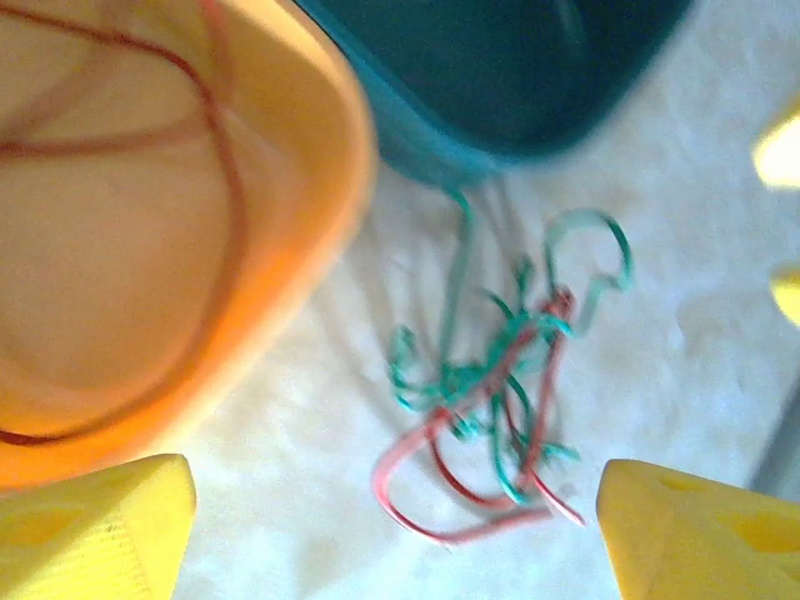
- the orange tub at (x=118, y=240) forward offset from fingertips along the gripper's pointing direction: 10.5 centimeters
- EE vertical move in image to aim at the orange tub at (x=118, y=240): up
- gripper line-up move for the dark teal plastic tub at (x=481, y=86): right 4.1 centimeters, up 6.3 centimeters
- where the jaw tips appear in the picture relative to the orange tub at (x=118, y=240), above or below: below
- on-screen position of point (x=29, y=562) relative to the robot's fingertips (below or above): below
